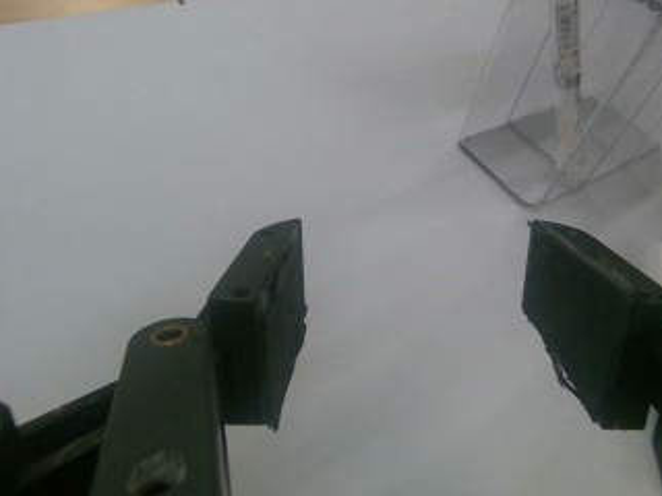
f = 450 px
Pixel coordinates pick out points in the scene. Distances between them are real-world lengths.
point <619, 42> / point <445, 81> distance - 13.5cm
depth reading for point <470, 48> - 31.4cm
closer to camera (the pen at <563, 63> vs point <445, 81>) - the pen at <563, 63>
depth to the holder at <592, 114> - 17.5cm
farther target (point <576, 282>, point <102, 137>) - point <102, 137>
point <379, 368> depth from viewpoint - 15.7cm
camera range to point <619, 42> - 15.6cm
